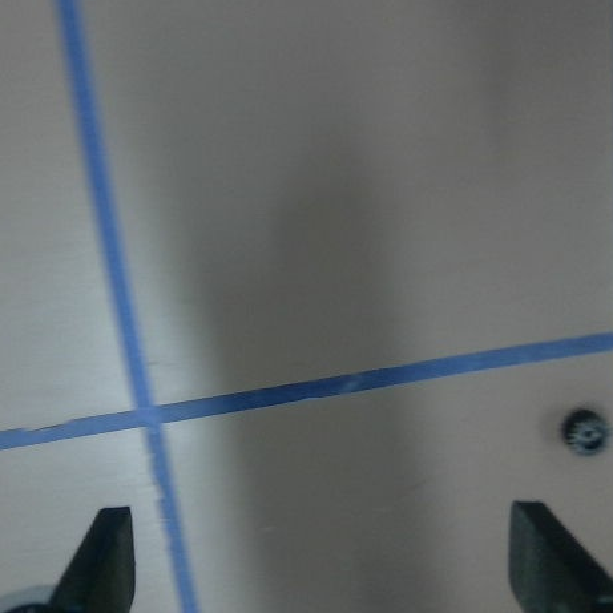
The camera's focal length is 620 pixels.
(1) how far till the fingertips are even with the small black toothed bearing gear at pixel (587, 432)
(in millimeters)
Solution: 152 millimeters
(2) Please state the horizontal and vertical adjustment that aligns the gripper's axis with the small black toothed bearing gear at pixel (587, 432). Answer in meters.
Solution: right by 0.148 meters and down by 0.029 meters
